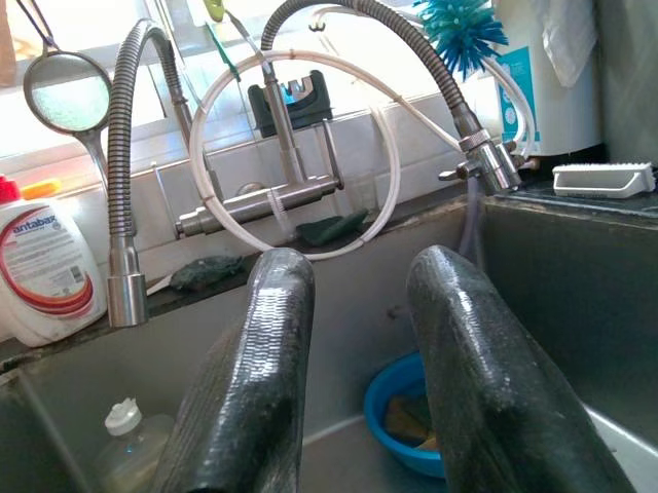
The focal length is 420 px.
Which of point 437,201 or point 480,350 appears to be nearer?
point 480,350

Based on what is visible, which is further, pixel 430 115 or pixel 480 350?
pixel 430 115

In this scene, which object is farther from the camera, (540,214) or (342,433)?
(342,433)

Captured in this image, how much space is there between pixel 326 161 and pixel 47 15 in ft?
1.03

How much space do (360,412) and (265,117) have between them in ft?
1.20

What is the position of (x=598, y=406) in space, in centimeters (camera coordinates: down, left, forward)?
(16.3, -26.7, 40.2)

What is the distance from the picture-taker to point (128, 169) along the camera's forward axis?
0.874 feet

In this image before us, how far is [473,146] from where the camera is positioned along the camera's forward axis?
318 millimetres

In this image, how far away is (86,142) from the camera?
1.377ft

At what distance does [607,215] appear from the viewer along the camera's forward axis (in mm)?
337

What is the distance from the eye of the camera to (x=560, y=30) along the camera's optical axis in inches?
15.12

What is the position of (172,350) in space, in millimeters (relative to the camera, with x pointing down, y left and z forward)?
(107, 160, 406)

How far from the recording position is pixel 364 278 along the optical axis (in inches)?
18.37

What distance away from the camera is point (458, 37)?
32.8 centimetres

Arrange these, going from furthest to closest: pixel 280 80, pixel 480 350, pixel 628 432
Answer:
pixel 280 80 → pixel 628 432 → pixel 480 350

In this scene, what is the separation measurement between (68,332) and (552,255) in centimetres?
47.4

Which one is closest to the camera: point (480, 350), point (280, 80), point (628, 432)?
point (480, 350)

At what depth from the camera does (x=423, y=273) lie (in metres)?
0.09

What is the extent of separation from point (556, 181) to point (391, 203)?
0.563 feet

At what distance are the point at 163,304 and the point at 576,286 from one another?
0.40 meters

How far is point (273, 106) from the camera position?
0.42 m

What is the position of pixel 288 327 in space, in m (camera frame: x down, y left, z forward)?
(0.014, 0.007, 0.067)

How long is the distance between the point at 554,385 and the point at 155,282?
1.478 feet
